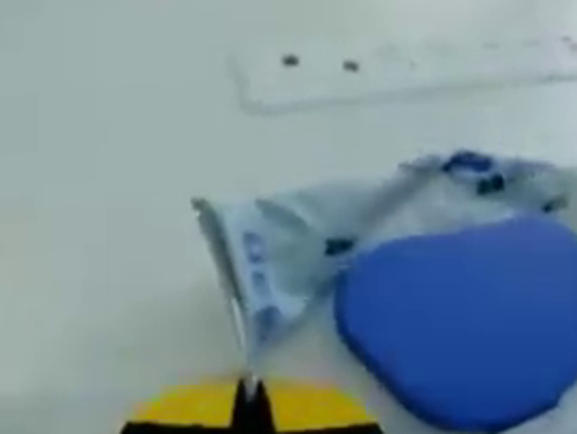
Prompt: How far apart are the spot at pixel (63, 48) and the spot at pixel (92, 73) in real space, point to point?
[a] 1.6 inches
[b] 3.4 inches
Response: [a] 1.6 inches

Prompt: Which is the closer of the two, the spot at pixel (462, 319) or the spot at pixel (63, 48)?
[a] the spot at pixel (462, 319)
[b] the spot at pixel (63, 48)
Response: [a] the spot at pixel (462, 319)

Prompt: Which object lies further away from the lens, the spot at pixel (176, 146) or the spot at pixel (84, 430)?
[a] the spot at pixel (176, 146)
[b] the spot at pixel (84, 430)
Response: [a] the spot at pixel (176, 146)

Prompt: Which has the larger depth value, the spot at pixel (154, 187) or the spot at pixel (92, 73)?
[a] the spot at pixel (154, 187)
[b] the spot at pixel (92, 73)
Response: [b] the spot at pixel (92, 73)

